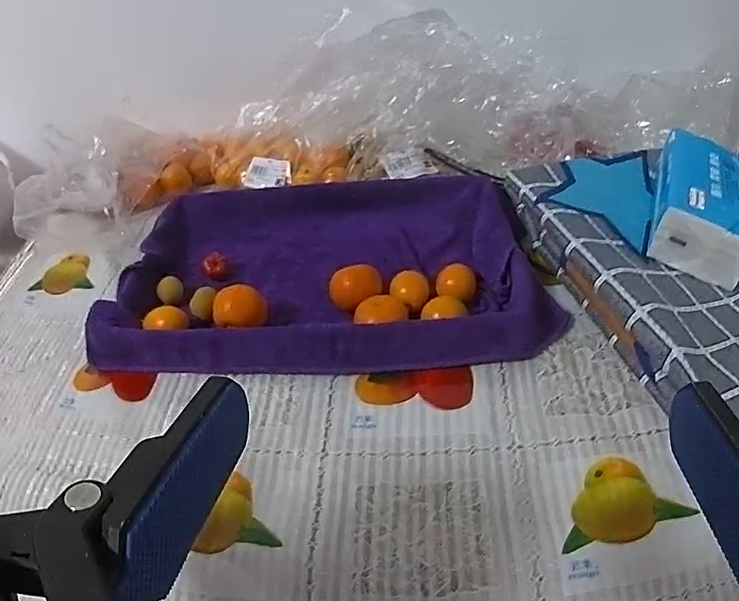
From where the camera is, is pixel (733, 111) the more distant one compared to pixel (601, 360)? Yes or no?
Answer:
Yes.
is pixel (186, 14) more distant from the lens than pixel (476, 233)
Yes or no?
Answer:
Yes.
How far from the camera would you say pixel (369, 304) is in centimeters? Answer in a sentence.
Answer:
I'd estimate 40.4 cm.
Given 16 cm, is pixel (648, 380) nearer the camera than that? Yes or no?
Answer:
No.
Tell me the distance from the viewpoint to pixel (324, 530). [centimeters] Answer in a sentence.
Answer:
It's roughly 30.2 cm from the lens.
